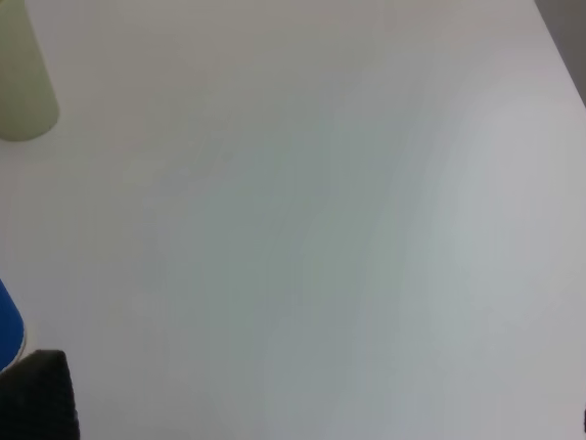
I need to move sideways to line up with the yellow-green cup at [17, 83], and the move is 19.8 centimetres to the left.
Moving straight along its axis, the tool tip reaches the level of the yellow-green cup at [17, 83] after 31.7 centimetres.
Aiming the end effector at the yellow-green cup at [17, 83] requires, in the camera image, a move up.
